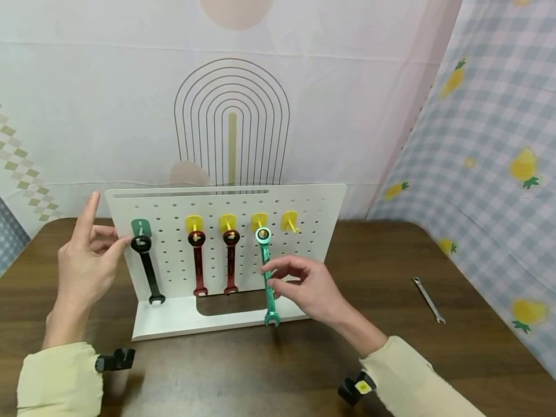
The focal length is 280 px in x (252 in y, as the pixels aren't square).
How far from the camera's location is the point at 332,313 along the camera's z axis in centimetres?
36.7

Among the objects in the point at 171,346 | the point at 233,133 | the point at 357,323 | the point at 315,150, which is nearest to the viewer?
the point at 357,323

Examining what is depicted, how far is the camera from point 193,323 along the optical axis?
0.48 m

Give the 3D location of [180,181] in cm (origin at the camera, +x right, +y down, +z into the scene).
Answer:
(-23.2, -7.2, 65.1)

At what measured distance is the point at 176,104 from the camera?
536 millimetres

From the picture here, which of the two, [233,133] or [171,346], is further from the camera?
[233,133]

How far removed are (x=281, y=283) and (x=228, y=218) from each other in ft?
0.46

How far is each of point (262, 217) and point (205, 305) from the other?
23.1 centimetres

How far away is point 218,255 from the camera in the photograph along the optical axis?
1.595 ft

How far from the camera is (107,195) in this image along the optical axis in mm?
368

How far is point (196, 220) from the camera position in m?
0.43

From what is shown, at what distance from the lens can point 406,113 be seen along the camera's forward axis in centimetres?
63.5

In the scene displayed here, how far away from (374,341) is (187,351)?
0.30m

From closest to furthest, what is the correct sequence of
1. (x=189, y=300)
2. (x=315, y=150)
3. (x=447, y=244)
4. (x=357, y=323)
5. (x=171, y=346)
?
(x=357, y=323), (x=171, y=346), (x=189, y=300), (x=315, y=150), (x=447, y=244)

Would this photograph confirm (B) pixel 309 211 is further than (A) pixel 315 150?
No

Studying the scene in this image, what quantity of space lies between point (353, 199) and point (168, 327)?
59.1 centimetres

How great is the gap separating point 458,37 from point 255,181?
1.614ft

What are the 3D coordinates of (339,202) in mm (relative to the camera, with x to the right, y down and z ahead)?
(105, -11, 475)

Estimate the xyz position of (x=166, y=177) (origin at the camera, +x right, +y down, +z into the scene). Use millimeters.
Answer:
(-263, -80, 639)

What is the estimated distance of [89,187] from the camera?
62.7 centimetres

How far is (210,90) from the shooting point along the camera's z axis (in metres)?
0.53

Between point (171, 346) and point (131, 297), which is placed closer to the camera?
point (171, 346)

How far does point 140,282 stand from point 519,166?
0.76 meters
